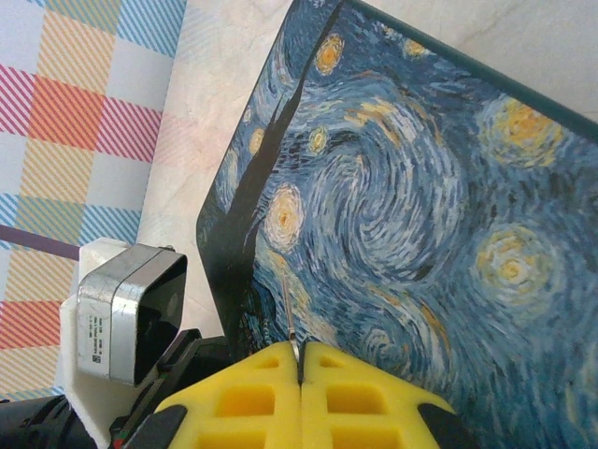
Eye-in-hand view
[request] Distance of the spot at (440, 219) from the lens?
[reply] around 7.8 centimetres
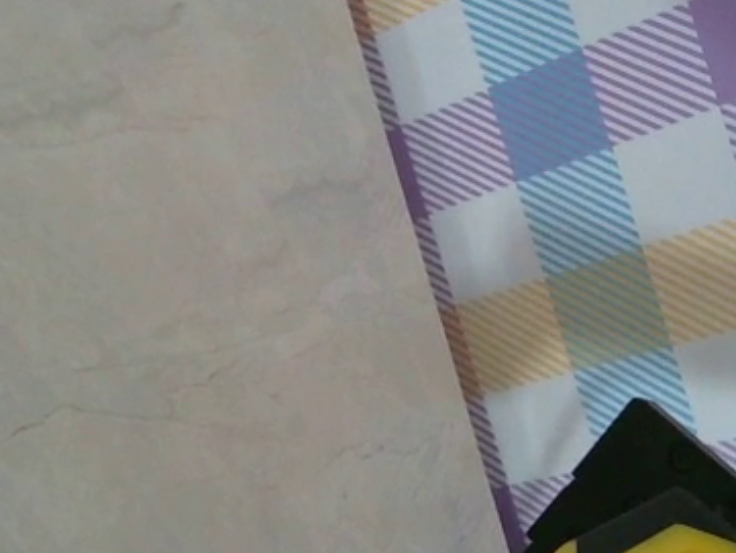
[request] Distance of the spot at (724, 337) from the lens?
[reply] around 64.9 centimetres
